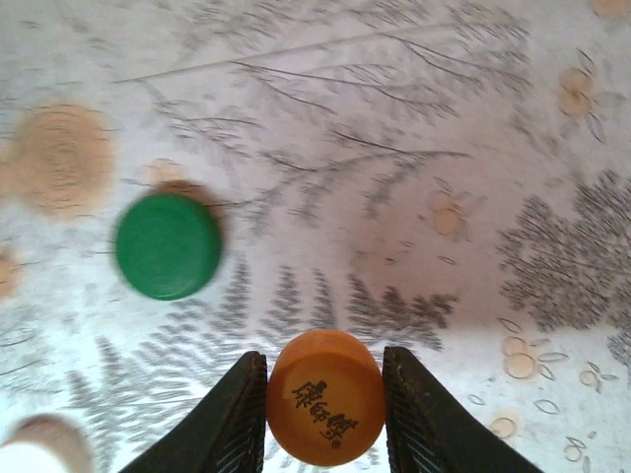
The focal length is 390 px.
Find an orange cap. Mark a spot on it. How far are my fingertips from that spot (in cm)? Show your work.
Where the fingertips would meet: at (325, 368), depth ≈ 9.6 cm
Orange cap: at (325, 399), depth ≈ 8.8 cm
Ahead = object depth − fingertip depth = 8.8 − 9.6 = -0.8 cm
Right of the fingertips ≈ 0.0 cm
Down from the fingertips ≈ 0.4 cm
Total distance = √(ahead² + right² + down²) = √((-0.8)² + 0.0² + 0.4²) = 0.9 cm
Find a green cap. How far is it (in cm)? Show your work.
Location: (168, 245)
Edges: (113, 246), (222, 246)
Apparent size = 222 − 113 = 109 px
Actual size ≈ 4.1 cm
Depth = focal length × actual size ÷ apparent size = 390 × 4.1 ÷ 109 = 14.7 cm
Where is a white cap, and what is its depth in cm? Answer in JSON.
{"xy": [25, 455], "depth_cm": 15.3}
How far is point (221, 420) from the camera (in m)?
0.06
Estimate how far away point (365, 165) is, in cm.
14.2
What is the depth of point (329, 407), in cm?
8.8
